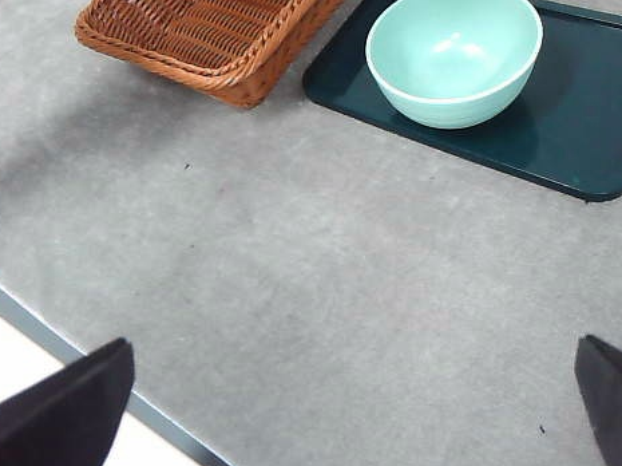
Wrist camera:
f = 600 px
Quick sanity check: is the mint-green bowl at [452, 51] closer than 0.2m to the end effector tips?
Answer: No.
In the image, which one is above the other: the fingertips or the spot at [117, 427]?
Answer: The fingertips.
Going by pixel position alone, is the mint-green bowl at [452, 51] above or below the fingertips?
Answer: Above.
